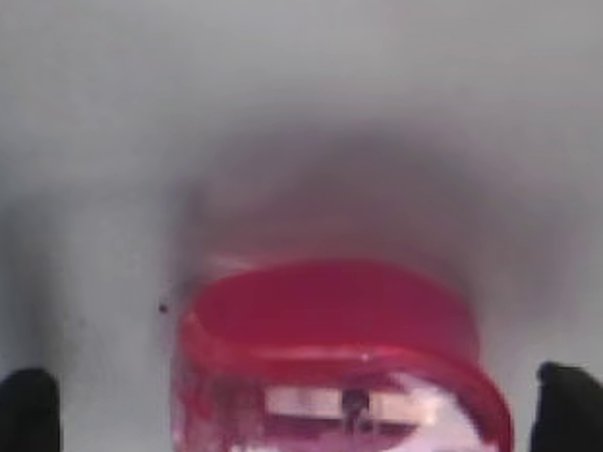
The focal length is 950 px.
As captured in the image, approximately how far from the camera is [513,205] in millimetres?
118

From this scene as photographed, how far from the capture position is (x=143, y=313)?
120 millimetres

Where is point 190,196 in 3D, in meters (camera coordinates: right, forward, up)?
(-0.013, 0.112, 0.004)

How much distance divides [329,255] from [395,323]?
0.045ft

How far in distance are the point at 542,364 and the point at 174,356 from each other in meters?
0.051

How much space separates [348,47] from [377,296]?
30 mm

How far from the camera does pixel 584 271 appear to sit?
0.408ft

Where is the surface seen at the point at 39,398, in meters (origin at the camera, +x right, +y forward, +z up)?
(-0.030, 0.109, -0.020)

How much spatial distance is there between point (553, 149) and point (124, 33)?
5.2 cm

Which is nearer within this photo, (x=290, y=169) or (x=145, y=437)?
(x=290, y=169)

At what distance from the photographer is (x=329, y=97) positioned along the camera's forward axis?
0.351 feet

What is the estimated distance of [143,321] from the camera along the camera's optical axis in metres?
0.121

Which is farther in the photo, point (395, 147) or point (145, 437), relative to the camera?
point (145, 437)

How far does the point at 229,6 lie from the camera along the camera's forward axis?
0.100m

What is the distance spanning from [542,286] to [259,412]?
0.042 m

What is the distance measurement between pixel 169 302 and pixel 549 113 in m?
0.052

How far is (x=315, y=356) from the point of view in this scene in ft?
0.347

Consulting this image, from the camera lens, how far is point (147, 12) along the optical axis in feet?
0.325

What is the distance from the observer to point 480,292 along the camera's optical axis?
0.124 metres

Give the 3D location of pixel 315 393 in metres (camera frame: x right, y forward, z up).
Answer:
(0.002, 0.108, -0.019)
